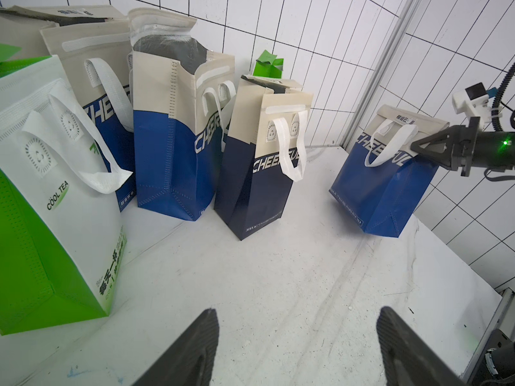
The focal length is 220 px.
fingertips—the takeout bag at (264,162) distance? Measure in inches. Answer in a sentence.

The takeout bag at (264,162) is located 11.4 in from the end effector's fingertips.

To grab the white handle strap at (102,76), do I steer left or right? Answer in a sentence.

With respect to the fingers, the white handle strap at (102,76) is located on the left.

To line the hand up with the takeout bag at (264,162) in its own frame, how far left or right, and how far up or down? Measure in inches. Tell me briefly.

It's 1.6 in left and 1.3 in down.

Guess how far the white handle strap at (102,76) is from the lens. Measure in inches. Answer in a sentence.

The z-distance from the camera to the white handle strap at (102,76) is 12.0 in.

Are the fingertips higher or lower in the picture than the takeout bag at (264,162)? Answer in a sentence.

The fingertips are lower in the picture.

